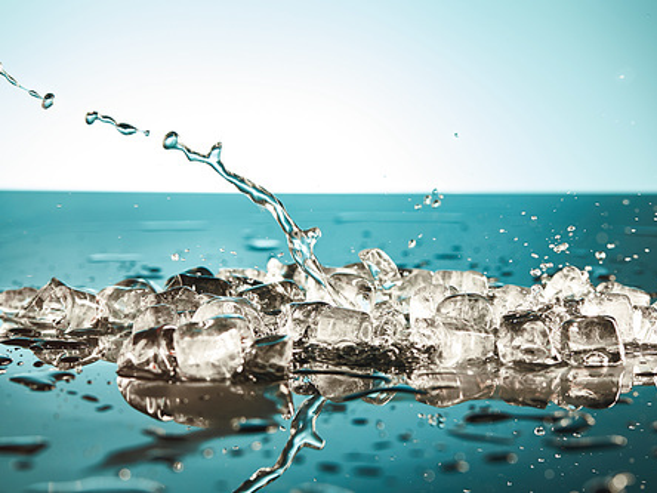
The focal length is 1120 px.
From the viewpoint of this photo, pixel (156, 354) is 41 cm away.
In this image, the depth of the water splash at (273, 206) is roughly 53 cm.
A straight line from the clear ice chunk at (61, 307) to the water splash at (273, 206) would be 11 cm long.
From the lens, the clear ice chunk at (61, 307) is about 50 cm away.
Along the camera's viewing axis, pixel (341, 347) is 44 cm out.
From the viewpoint of this photo, pixel (335, 322) is 45 cm away.
From the lens, pixel (213, 341) is about 40 cm away.
